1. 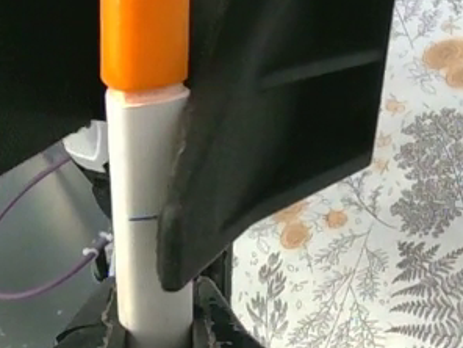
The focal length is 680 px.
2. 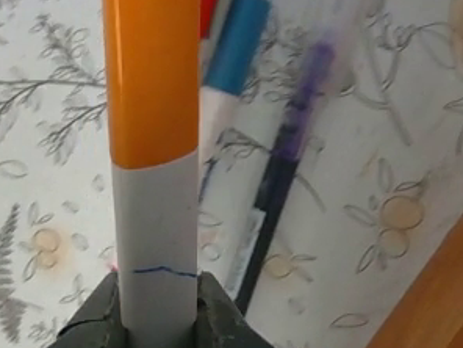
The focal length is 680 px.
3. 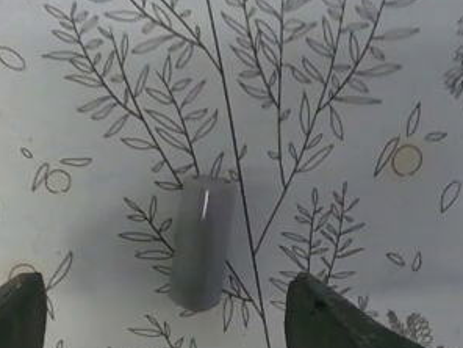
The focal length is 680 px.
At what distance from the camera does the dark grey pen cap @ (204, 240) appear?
The dark grey pen cap @ (204, 240) sits about 15.9cm away.

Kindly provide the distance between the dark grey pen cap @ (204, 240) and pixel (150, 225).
~1.4cm

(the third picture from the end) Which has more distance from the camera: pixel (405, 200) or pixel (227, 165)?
Pixel (405, 200).

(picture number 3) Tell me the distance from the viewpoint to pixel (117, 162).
Estimated at 15.9cm.

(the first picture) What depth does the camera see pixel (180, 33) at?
10.0cm.

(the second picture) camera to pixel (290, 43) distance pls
It's roughly 21.4cm from the lens.

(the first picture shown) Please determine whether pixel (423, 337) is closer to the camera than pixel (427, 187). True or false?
True

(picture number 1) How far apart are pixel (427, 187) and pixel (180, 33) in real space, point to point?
Around 51.9cm, point to point.

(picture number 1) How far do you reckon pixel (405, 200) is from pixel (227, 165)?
About 50.9cm apart.

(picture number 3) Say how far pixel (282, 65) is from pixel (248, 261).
Best guess: 4.8cm.

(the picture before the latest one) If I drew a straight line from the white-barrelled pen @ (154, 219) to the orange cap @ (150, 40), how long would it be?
I'd say 2.6cm.

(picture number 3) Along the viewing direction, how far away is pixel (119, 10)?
Maybe 15.2cm.

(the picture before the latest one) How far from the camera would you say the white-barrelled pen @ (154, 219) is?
9.6cm, roughly.

